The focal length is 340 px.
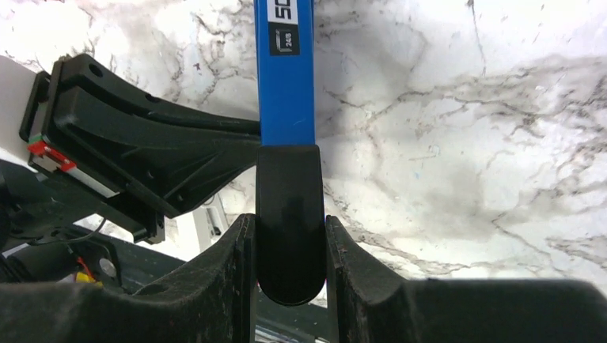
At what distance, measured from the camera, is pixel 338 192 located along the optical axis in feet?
0.849

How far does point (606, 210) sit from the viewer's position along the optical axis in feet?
0.614

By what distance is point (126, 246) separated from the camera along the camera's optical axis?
1.395ft

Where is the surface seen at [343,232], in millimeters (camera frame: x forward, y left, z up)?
(117, -13, -21)

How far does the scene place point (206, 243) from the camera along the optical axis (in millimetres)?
349

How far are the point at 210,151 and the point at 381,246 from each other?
14.5 centimetres

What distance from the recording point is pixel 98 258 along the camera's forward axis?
0.452m

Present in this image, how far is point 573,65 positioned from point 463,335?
7.72 inches

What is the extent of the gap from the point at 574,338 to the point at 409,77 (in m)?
0.194

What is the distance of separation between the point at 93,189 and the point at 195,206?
0.215 ft

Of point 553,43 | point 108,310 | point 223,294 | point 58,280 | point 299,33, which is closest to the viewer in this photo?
point 108,310

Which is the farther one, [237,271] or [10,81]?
[10,81]

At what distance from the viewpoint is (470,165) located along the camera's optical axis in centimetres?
21.0

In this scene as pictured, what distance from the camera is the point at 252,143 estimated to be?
8.73 inches

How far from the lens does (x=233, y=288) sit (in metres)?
0.097

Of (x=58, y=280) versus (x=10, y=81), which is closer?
(x=10, y=81)

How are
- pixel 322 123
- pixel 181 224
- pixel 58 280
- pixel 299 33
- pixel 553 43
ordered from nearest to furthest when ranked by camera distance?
pixel 299 33 → pixel 553 43 → pixel 322 123 → pixel 181 224 → pixel 58 280

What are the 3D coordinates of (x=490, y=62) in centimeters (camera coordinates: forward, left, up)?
(18.5, -10.1, 5.9)

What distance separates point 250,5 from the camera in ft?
0.763

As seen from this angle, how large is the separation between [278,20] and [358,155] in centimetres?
11.9

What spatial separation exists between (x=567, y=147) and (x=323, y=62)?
0.149 meters

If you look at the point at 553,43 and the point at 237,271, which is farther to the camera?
the point at 553,43

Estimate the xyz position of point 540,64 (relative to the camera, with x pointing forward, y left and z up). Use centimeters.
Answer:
(17.6, -12.2, 5.5)
